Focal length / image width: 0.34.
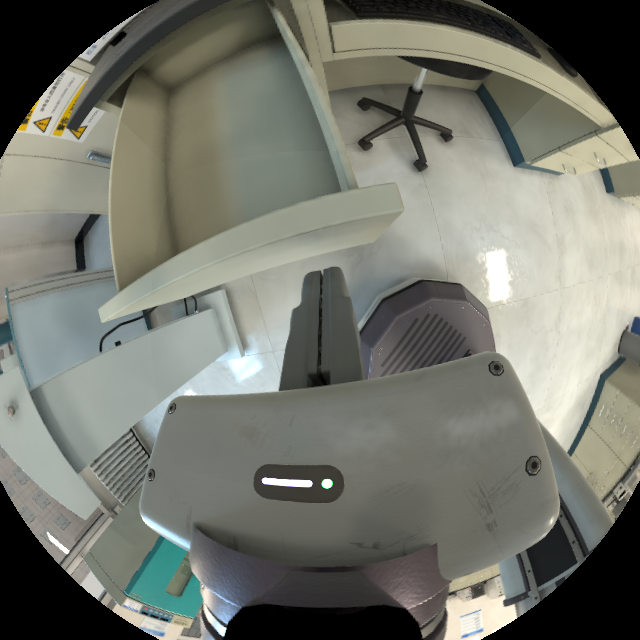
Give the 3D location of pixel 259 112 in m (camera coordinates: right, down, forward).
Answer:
(-0.078, -0.268, 0.178)

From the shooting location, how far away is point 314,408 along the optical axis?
0.05 metres

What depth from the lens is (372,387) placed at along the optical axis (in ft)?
0.15

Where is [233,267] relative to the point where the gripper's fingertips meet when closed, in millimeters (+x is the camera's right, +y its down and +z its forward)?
(-66, -4, 0)

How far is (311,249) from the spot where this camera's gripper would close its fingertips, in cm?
3.6

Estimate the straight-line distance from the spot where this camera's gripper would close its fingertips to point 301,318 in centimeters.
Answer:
6.2

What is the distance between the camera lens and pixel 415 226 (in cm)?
73.0

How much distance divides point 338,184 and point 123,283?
0.827ft

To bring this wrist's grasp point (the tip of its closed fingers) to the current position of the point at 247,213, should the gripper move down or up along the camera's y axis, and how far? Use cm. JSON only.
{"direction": "up", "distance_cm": 8.9}

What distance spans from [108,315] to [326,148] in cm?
28.2

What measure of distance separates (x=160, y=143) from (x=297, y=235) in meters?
0.35

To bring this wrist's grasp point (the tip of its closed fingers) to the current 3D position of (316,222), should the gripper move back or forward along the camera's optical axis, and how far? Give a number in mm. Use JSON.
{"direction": "back", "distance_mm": 50}

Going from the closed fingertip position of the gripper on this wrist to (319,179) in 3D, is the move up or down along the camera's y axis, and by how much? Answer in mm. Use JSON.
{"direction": "up", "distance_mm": 117}

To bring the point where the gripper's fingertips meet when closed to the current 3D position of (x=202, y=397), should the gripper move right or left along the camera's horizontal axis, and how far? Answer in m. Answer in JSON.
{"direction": "left", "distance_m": 0.042}

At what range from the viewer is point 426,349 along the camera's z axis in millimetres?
593

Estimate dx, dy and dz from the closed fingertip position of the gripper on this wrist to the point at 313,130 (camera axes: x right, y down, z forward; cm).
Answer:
(-1.2, -18.4, 3.9)

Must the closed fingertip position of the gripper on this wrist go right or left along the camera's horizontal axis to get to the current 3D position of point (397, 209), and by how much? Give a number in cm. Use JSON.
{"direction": "right", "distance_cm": 3.1}

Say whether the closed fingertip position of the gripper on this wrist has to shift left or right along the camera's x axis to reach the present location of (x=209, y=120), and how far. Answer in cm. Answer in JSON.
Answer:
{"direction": "left", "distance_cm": 16.4}

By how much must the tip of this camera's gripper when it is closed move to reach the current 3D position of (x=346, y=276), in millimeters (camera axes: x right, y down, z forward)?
(99, -135, 680)

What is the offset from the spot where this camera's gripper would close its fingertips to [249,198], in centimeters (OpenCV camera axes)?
(-8.6, -10.6, 7.0)
